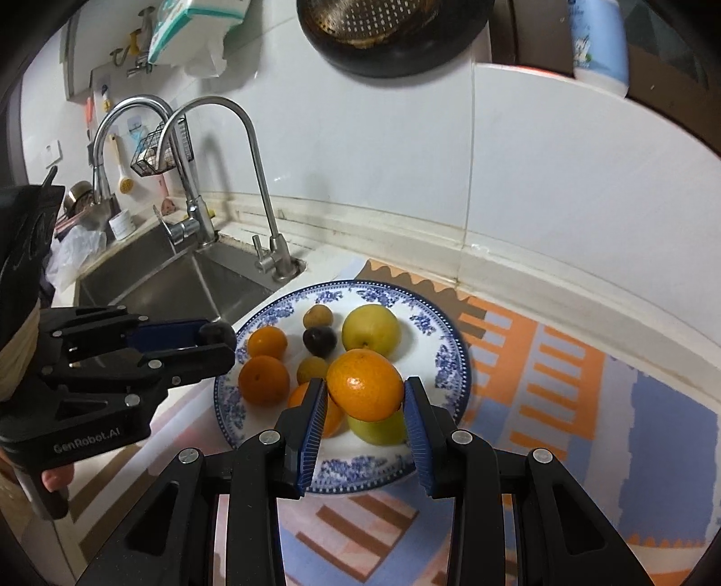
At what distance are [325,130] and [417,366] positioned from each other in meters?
0.306

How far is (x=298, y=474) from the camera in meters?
0.070

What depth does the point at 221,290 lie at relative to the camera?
378 mm

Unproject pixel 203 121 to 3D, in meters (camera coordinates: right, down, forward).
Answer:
(-0.359, -0.418, 0.431)

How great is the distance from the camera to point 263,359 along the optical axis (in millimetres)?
202

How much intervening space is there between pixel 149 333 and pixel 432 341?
21.8 centimetres

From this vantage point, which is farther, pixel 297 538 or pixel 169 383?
pixel 297 538

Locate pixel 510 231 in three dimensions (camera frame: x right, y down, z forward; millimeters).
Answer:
(151, -81, 253)

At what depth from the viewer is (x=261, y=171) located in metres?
0.283

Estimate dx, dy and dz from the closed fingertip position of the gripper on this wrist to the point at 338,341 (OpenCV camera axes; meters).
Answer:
(-0.025, -0.008, 0.125)

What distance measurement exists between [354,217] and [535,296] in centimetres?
25.1

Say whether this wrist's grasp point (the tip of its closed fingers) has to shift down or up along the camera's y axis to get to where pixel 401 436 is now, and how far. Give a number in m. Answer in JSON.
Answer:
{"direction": "down", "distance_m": 0.042}

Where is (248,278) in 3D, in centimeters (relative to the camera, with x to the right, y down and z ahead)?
(-17.3, -4.7, 38.9)

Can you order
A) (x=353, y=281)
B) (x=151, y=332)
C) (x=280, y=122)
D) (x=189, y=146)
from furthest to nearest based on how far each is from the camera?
(x=189, y=146) > (x=280, y=122) > (x=353, y=281) > (x=151, y=332)

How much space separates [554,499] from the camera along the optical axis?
4.6 centimetres

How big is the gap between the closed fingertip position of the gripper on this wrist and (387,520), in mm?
98

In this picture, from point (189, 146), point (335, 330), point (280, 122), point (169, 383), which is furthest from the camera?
point (189, 146)

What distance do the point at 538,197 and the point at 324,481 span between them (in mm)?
295

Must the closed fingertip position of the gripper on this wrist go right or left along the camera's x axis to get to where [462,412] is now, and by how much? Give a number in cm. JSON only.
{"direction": "right", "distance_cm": 6.8}

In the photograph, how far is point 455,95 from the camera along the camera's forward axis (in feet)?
0.640

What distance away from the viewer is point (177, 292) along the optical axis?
39.3 cm

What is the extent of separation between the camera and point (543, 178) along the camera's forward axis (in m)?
0.198

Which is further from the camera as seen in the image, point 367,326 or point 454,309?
point 454,309

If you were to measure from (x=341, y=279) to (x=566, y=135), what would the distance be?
0.293 metres

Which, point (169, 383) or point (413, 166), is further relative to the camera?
point (413, 166)

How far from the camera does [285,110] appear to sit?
0.313 meters

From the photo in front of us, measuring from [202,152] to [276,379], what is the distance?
0.612 m
